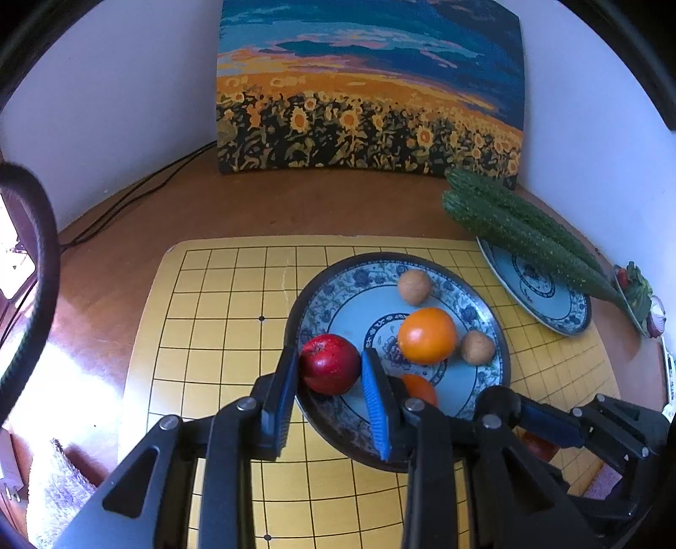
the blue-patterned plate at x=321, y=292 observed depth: 0.167 metres
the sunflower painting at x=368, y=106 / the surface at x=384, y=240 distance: 0.192 metres
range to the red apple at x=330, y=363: 0.115 metres
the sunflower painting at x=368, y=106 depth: 0.266 metres
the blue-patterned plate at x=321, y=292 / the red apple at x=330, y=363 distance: 0.062 metres
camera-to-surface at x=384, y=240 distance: 0.223 metres
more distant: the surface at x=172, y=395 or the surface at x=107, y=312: the surface at x=107, y=312
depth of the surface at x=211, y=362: 0.141 metres
